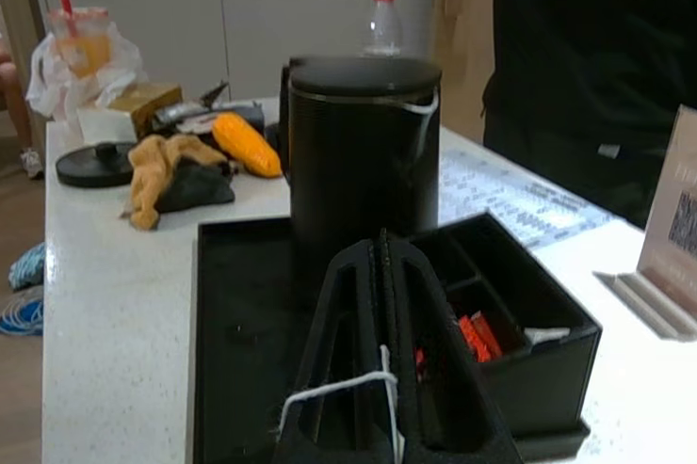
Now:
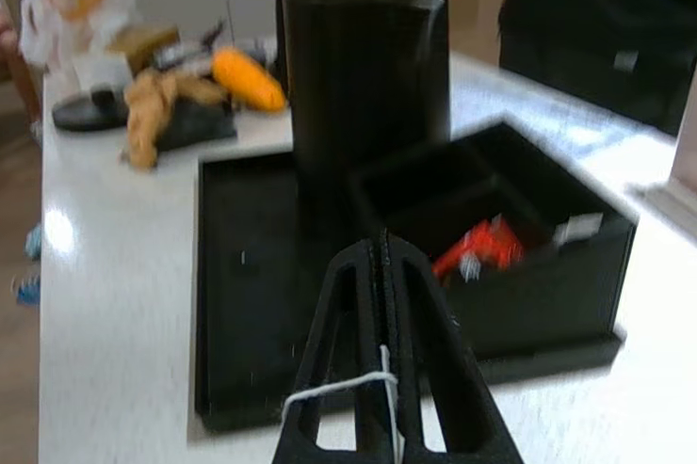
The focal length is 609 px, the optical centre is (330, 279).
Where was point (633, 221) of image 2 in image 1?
[599, 325]
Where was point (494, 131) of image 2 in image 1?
[478, 228]
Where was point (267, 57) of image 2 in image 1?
[266, 122]
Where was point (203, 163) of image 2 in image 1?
[202, 226]
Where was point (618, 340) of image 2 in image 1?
[583, 432]
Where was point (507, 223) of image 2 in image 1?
[486, 321]
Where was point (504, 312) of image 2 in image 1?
hidden
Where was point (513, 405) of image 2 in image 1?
out of view
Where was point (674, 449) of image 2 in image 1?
out of view
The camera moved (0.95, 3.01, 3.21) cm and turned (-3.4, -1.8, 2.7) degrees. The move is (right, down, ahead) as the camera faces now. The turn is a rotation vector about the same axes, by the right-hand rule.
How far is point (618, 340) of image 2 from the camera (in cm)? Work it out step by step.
Same point in image 1: (583, 432)
Lens distortion: small
Without the rotation = (583, 432) rotated by (3.4, 1.8, -2.7) degrees = (609, 383)
Parallax in y = 383 - 340 = 43 px
Pixels from centre = 383 - 279 = 104 px
Depth = (focal length * move down - pixels from centre * move ahead) / parallax = (609 * 3.01 - 104 * 3.21) / 43 = (1833.09 - 333.84) / 43 = 1499.25 / 43 = 34.9 cm
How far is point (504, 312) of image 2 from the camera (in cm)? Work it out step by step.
Same point in image 1: hidden, so can't triangulate
Depth ~ 32.6 cm
